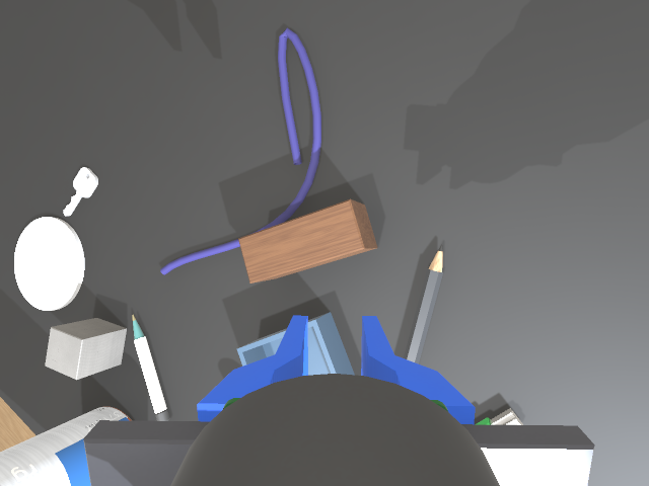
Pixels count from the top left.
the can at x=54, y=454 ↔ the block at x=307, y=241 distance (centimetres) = 24.0
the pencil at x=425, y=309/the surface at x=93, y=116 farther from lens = surface at x=93, y=116
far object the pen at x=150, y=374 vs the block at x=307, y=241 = pen
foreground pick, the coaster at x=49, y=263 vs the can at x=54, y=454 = can
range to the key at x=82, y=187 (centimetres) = 36.1
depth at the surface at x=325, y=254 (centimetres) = 24.3
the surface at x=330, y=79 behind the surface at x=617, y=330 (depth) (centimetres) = 5.8
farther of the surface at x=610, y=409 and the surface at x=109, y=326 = surface at x=109, y=326
